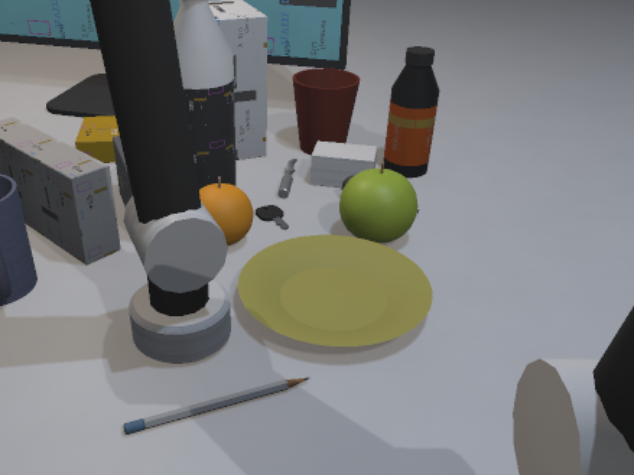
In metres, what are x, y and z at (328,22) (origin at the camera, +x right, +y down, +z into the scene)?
(0.013, -0.273, 0.840)

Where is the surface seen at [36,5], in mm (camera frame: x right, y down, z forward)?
(-396, -329, 902)

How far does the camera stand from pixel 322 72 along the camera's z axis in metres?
0.814

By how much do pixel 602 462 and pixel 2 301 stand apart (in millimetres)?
461

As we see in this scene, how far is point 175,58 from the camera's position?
1.248 ft

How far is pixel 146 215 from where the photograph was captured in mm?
421

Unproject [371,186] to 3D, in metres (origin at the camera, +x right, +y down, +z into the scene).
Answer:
(0.049, -0.045, 0.594)

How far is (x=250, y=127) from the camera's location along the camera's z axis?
769 millimetres

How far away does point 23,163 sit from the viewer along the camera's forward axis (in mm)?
579

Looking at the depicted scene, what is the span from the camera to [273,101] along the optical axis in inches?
38.11

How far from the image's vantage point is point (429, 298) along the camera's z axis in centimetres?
52.8

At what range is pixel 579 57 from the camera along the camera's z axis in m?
1.227

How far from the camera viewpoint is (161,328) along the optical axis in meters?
0.451
